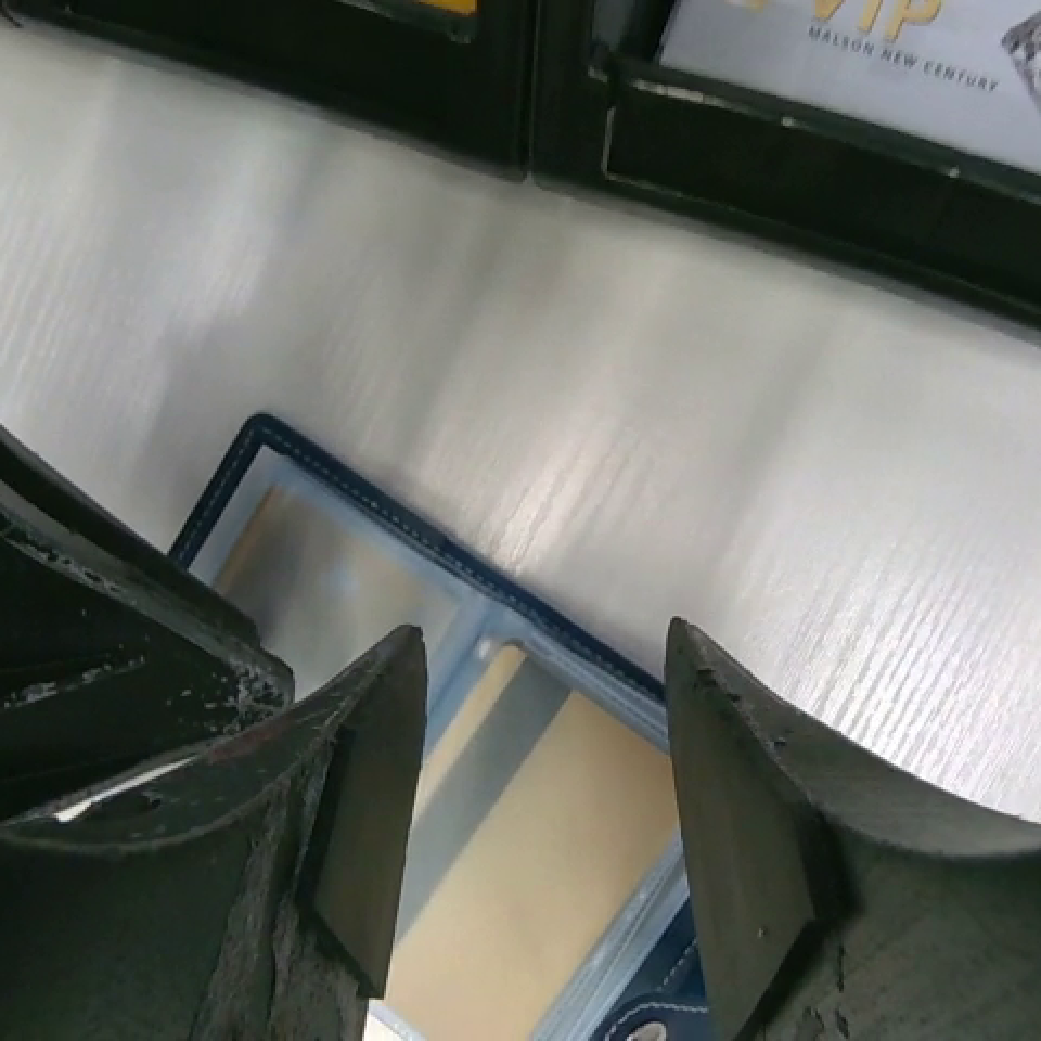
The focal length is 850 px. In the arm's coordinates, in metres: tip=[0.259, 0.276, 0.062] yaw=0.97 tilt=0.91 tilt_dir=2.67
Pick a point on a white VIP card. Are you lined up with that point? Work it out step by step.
White VIP card: pixel (1009, 81)
Spot straight below the gripper: (584, 620)
Offset right in the image ≈ 0.087 m
Offset up in the image ≈ 0.110 m
Image right, in the arm's axes = (cos(yaw), sin(yaw)) = (cos(0.97), sin(0.97)) = (0.565, 0.825)
Image up, in the arm's axes = (-sin(yaw), cos(yaw)) = (-0.825, 0.565)
Move = offset right · image right + offset up · image up = 0.087 · (0.565, 0.825) + 0.110 · (-0.825, 0.565) = (-0.042, 0.134) m
Target = tip + move = (0.259, 0.276) + (-0.042, 0.134) = (0.217, 0.410) m
Length of the move = √((-0.042)² + 0.134²) = 0.140 m
Lined up (within 0.02 m)? 0.140 ≥ 0.02, so no
